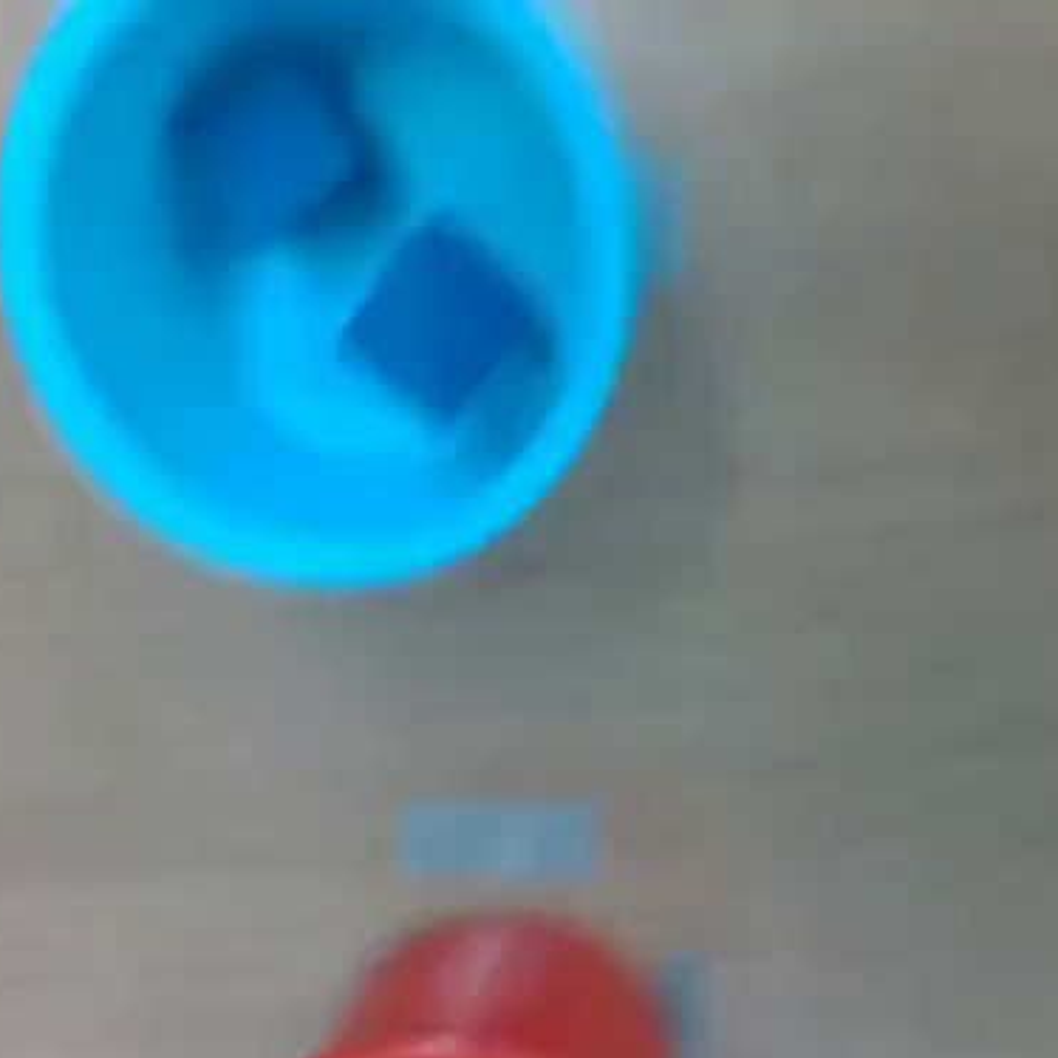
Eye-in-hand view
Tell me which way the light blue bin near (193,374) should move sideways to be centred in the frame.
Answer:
right
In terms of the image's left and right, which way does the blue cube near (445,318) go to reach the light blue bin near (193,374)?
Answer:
left
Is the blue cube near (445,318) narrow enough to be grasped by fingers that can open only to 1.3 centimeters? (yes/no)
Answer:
No
